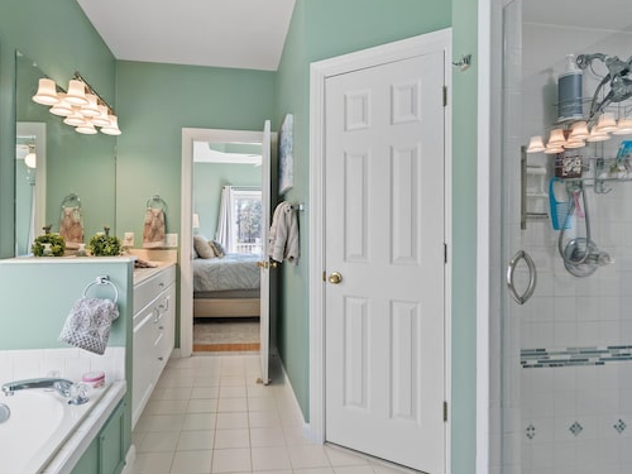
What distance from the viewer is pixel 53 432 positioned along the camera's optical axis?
1232mm

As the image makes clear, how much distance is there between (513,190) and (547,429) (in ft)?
2.99

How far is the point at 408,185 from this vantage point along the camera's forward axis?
1.99 metres

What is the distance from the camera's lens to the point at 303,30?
2313 millimetres

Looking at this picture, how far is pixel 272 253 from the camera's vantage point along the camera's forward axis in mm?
2658

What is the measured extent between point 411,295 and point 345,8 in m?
1.62

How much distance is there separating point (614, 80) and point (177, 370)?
3.38 m

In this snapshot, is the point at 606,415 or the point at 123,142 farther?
the point at 123,142

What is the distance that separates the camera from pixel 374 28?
6.85ft

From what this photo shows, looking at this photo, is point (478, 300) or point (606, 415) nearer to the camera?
point (478, 300)

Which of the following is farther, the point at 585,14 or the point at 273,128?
the point at 273,128

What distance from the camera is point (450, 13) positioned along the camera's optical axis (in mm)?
1930

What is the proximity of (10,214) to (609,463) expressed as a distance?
2.83 metres

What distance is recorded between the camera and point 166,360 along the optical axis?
10.2 ft

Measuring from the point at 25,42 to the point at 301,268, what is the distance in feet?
6.48

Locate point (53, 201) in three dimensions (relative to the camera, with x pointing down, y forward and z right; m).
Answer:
(-0.22, 2.25, -1.65)

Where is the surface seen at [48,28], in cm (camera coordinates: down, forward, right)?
(-125, 217, -161)

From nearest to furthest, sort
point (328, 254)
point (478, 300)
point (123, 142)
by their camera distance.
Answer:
point (478, 300)
point (328, 254)
point (123, 142)

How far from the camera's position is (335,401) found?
2.16 m

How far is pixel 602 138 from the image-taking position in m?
1.59

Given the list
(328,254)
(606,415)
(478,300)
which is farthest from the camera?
(328,254)

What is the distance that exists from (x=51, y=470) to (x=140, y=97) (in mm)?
3356

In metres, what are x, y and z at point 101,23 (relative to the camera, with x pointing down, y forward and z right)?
(-1.69, 2.89, -1.70)
